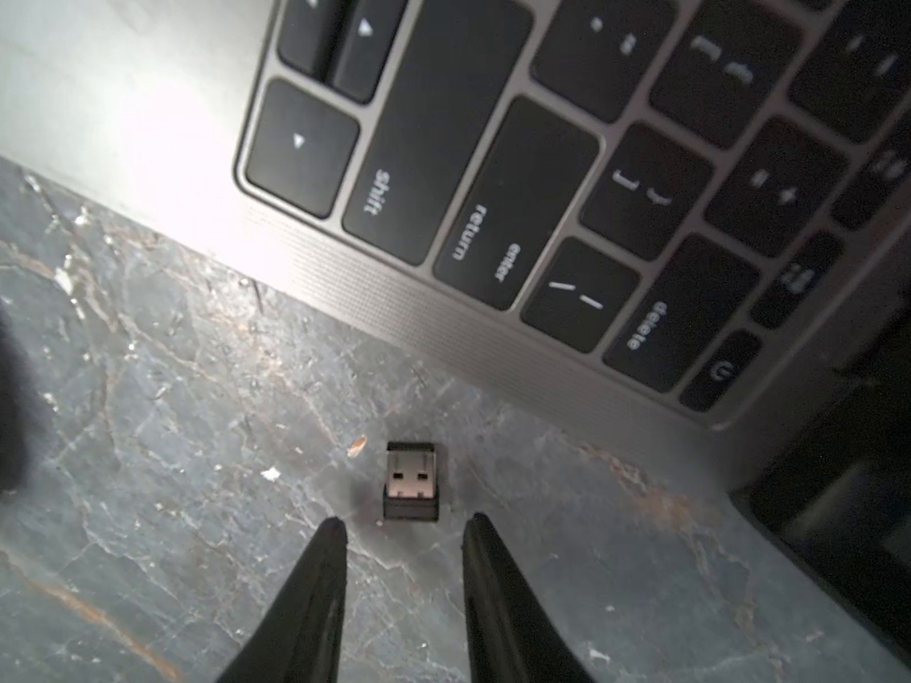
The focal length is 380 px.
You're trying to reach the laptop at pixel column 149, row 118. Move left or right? Left.
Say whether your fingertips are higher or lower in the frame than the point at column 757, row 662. Higher.
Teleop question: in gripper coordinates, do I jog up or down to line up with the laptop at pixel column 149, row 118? Up.
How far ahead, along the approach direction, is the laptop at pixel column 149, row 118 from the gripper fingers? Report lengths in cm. 1.9 cm.
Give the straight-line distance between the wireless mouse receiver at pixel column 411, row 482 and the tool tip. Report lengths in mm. 16 mm.
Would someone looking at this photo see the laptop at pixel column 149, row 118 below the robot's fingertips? No.
